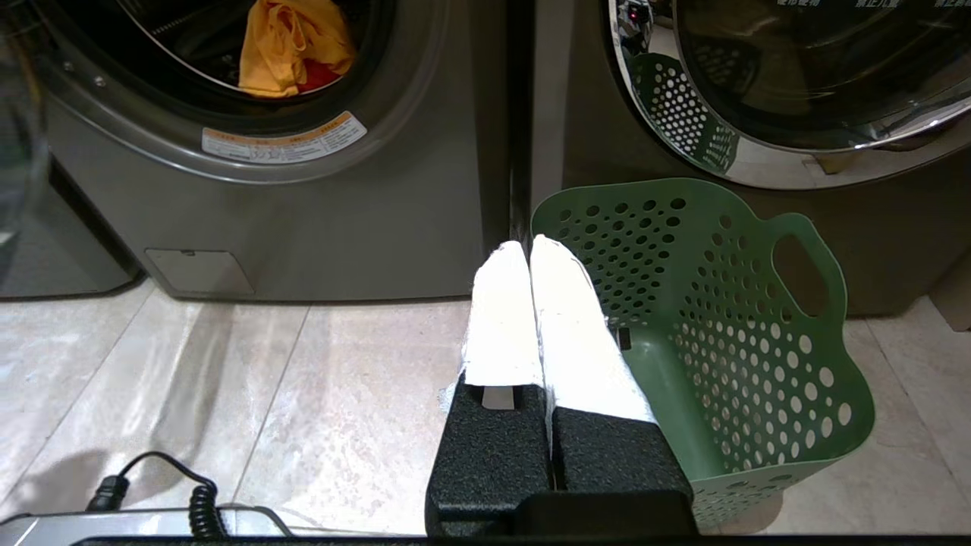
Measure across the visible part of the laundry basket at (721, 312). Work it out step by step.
Actual size ~ 39.0 cm
Edges: (647, 181), (812, 473)
Apparent size = sqrt((812 - 647)**2 + (473 - 181)**2) = 335 px
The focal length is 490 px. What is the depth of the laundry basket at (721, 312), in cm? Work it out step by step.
Depth = focal length * actual size / apparent size = 490 * 39.0 / 335 = 57.0 cm
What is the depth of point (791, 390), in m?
0.554
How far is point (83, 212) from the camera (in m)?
0.889
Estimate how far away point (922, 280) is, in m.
0.818
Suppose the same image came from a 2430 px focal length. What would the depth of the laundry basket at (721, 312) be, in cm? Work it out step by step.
Depth = focal length * actual size / apparent size = 2430 * 39.0 / 335 = 282.9 cm
